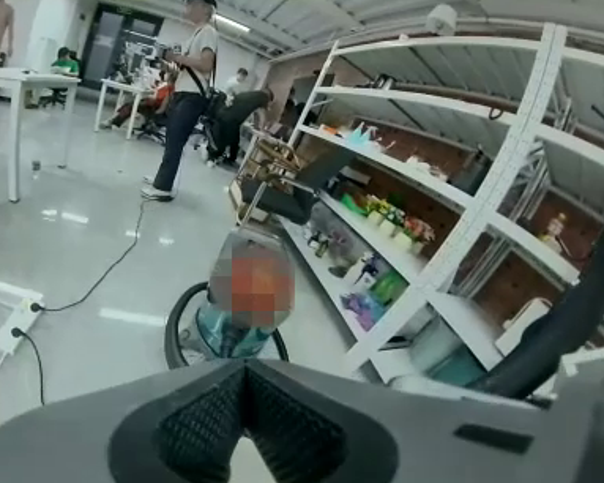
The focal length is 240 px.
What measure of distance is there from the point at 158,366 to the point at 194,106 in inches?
73.64

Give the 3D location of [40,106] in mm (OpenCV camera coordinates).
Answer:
(-4526, -2559, 2315)

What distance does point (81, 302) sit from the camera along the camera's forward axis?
2.283ft

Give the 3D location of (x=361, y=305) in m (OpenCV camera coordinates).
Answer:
(0.368, 0.381, 1.442)

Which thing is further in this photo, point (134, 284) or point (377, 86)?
point (377, 86)

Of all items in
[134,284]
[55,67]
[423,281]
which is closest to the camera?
[134,284]

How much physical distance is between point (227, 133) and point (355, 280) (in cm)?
277.1

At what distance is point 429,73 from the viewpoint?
1677 millimetres

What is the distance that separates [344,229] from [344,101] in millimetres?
1273

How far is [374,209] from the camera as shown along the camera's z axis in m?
1.767

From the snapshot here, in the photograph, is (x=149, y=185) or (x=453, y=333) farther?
(x=149, y=185)

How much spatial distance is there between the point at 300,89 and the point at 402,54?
6.245 feet

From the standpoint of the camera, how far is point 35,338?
0.467 metres

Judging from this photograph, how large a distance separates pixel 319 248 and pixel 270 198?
0.546 meters

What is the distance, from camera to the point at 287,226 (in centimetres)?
219.5

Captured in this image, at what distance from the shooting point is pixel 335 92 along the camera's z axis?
1.995 m

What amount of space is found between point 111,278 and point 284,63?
5938 mm

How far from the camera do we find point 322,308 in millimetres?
1648

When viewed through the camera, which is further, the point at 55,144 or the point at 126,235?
the point at 55,144

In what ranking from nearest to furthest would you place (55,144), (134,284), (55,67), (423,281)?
(134,284) < (423,281) < (55,144) < (55,67)

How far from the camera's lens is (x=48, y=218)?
88.8 cm

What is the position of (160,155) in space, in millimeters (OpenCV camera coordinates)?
(-1875, -1200, 2743)

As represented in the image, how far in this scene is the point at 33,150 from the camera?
4.190ft
